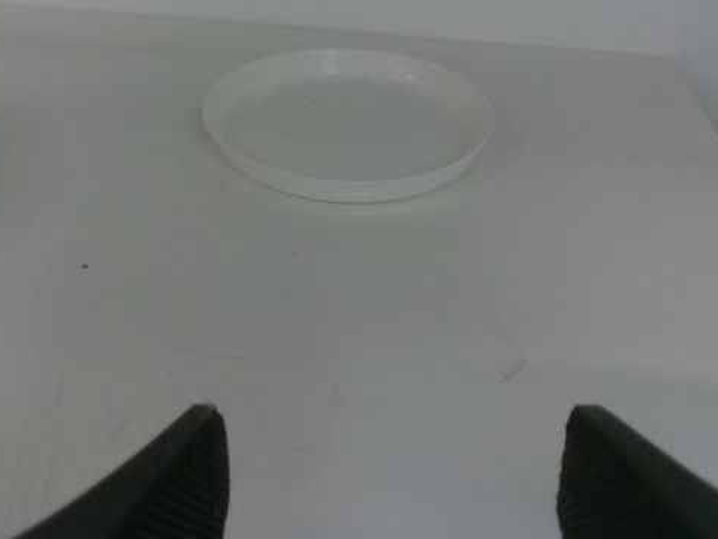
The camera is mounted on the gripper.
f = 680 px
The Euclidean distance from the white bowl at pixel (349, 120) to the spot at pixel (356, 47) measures 5.4 in.
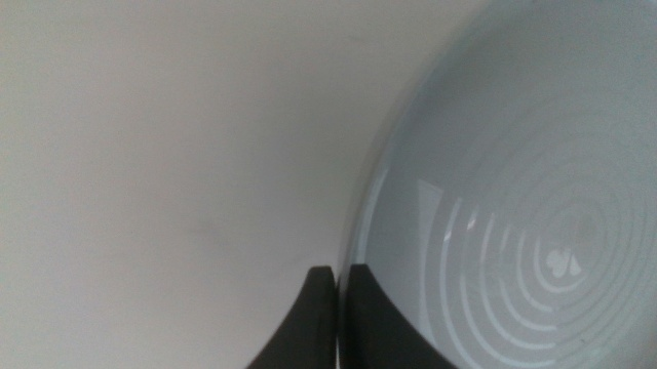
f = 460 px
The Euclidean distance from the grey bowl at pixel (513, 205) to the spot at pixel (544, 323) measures 1.7 in.
